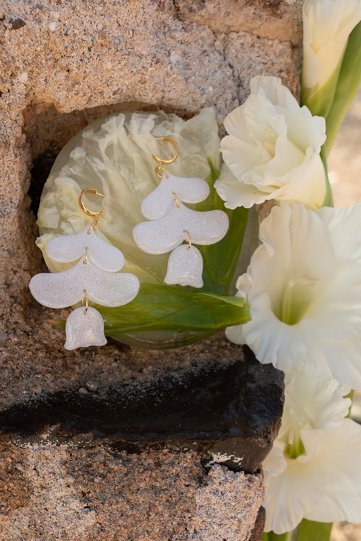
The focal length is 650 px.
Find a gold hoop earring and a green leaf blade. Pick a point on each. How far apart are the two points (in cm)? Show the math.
Gold hoop earring: pixel (87, 275), depth ≈ 29.7 cm
Green leaf blade: pixel (225, 247), depth ≈ 33.4 cm
Gap across the image ≈ 6.7 cm
Depth gap = 33.4 − 29.7 = 3.7 cm
Straight-line distance = √(gap across the image² + depth gap²) = √(6.7² + 3.7²) = 7.7 cm
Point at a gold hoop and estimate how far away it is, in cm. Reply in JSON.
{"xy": [165, 161], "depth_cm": 30.9}
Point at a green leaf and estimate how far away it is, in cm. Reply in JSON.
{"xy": [171, 311], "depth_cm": 31.3}
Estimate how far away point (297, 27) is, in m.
0.340
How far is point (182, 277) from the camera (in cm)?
30.3
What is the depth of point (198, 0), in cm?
32.1
